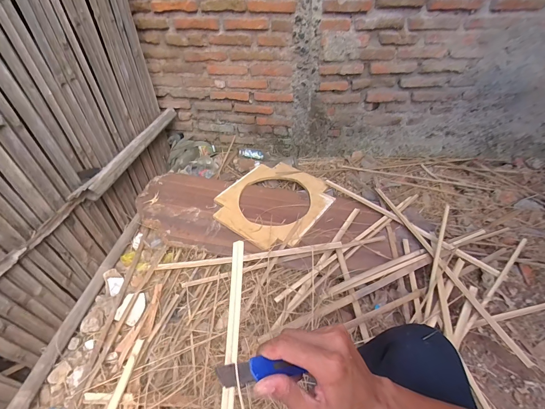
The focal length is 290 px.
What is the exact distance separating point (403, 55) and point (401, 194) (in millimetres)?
634

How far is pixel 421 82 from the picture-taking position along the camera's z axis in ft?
4.514

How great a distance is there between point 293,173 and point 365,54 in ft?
2.072

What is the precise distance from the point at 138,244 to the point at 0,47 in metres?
0.756

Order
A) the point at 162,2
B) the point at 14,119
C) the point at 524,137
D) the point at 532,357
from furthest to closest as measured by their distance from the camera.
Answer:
the point at 524,137 → the point at 162,2 → the point at 532,357 → the point at 14,119

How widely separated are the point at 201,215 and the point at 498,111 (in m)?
1.524

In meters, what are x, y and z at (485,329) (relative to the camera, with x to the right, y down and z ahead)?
(0.699, 0.409, 0.945)

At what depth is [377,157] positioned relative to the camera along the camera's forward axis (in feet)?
5.367

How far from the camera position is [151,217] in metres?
1.262

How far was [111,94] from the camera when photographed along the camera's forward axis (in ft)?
3.723

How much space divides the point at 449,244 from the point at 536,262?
34.6 cm

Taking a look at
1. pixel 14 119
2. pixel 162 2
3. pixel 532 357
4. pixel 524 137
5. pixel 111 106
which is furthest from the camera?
pixel 524 137

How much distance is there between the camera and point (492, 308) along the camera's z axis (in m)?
1.002

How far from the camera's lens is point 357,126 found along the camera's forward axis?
1526mm

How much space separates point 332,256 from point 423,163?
87.5 cm

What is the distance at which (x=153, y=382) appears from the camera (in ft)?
2.718

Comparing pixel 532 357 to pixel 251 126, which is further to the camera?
pixel 251 126

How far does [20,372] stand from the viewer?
853 millimetres

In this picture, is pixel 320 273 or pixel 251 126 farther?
pixel 251 126

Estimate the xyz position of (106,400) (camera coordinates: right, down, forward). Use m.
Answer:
(-0.449, 0.528, 0.778)

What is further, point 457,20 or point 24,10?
point 457,20

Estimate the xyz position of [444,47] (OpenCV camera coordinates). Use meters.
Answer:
(0.755, -0.692, 1.268)

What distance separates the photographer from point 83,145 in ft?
3.353
